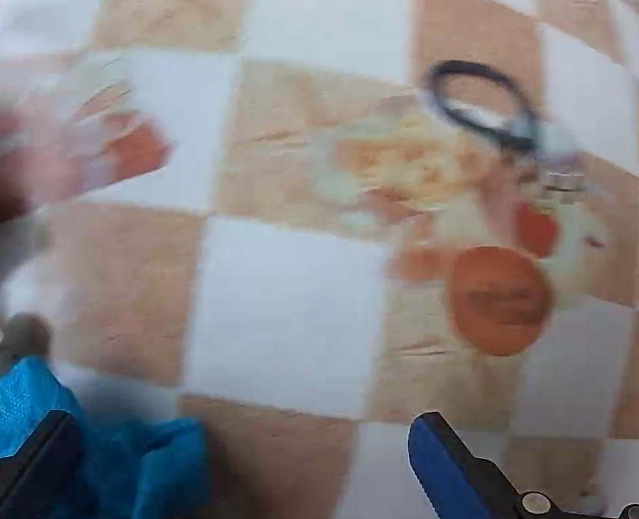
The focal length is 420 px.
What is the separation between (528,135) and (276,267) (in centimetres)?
12.9

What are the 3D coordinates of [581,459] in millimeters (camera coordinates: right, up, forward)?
(141, -96, 166)

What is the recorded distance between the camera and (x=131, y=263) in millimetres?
147

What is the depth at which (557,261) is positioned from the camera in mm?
168

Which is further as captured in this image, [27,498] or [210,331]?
[210,331]

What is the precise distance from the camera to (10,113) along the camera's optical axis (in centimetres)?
14.3

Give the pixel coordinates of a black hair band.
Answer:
[483,104]

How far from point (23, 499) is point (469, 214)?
176mm

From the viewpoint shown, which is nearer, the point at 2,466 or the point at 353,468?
the point at 2,466

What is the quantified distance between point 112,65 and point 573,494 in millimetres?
305

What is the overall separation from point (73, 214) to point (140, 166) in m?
0.03

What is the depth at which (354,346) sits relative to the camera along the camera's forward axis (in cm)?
15.5

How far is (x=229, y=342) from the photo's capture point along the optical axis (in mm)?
150

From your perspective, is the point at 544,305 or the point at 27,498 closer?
the point at 27,498

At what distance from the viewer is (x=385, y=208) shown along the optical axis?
0.16 metres

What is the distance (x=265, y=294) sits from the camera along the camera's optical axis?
0.15 meters

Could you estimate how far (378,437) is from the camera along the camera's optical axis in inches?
6.09

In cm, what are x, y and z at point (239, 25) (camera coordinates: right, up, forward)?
(-2.9, 10.1, 15.6)
